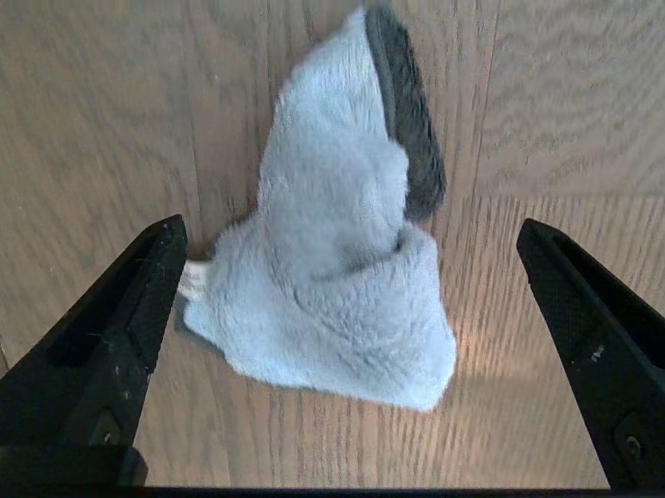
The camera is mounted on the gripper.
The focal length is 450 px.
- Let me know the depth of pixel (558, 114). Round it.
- 20cm
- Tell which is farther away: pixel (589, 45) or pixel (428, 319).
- pixel (589, 45)
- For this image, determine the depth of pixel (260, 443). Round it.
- 25cm
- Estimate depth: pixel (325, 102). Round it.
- 15cm
